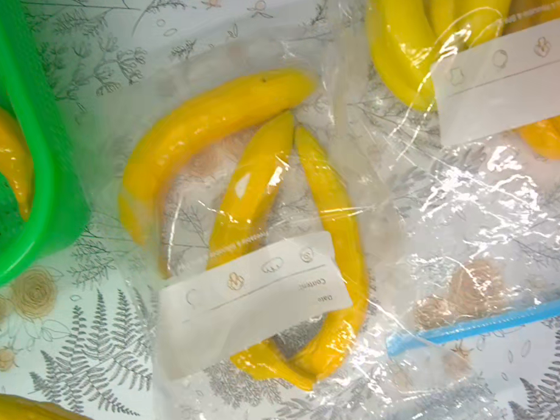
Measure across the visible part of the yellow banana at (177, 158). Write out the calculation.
Actual size ≈ 15.6 cm
Opposite edges: (120, 210), (276, 70)
Size in pixels = √((276 − 120)² + (210 − 70)²) = 210 px
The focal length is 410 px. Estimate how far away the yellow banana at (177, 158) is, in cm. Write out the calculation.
Depth = focal length × actual size ÷ size in pixels = 410 × 15.6 ÷ 210 = 30.5 cm
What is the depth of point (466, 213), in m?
0.325
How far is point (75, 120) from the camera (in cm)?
35.0
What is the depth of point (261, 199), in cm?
30.9
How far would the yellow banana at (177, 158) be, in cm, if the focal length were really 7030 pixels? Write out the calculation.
Depth = focal length × actual size ÷ size in pixels = 7030 × 15.6 ÷ 210 = 522.2 cm
